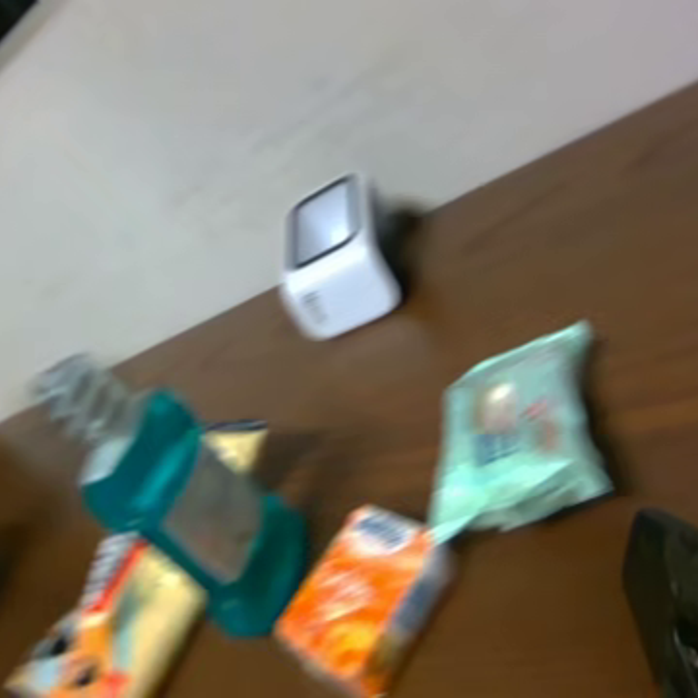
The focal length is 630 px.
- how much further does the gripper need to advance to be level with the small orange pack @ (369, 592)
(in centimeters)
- About 13.7 centimeters
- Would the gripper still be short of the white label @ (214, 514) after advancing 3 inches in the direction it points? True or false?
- True
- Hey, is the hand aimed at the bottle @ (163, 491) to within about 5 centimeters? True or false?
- False
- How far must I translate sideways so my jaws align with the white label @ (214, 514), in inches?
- Left 1.6 inches
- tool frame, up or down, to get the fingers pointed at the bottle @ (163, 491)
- Down
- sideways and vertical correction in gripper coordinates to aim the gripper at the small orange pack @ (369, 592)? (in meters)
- Right 0.033 meters; down 0.144 meters
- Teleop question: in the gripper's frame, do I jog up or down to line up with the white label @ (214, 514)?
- Down
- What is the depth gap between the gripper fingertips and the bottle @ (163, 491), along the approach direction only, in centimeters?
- About 17.1 centimeters
